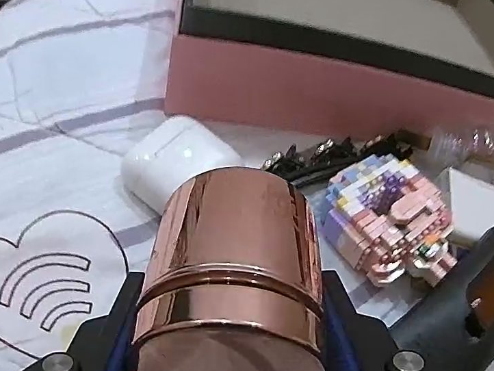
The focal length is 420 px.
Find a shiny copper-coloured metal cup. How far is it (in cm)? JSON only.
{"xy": [228, 321], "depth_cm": 7.6}
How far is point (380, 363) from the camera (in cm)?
7.5
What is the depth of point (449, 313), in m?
0.137
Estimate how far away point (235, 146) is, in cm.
19.4
